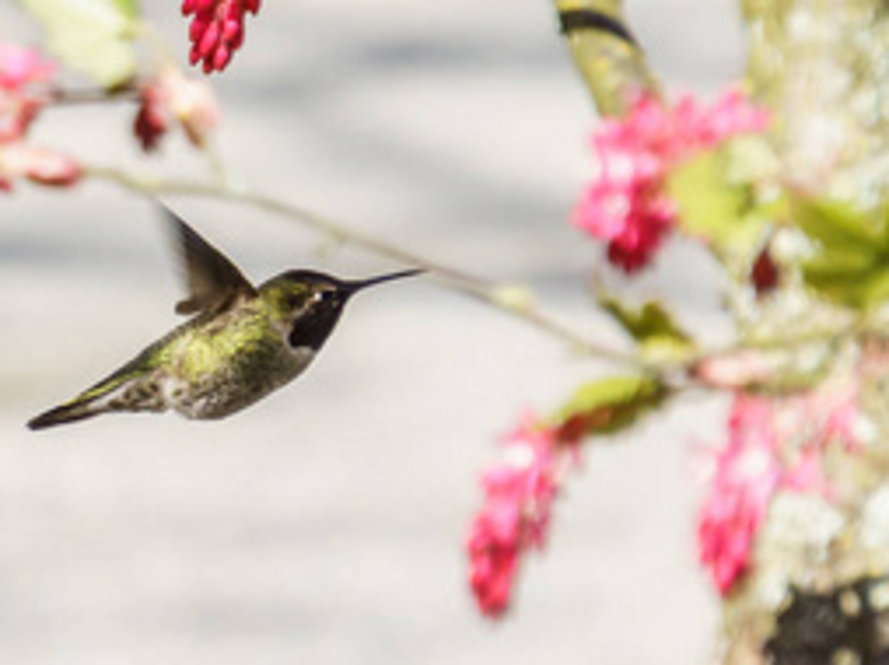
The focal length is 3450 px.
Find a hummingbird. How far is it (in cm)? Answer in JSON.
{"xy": [222, 341], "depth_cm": 94.7}
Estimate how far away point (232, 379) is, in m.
0.946
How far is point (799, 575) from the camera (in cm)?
64.3
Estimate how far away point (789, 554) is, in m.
0.644
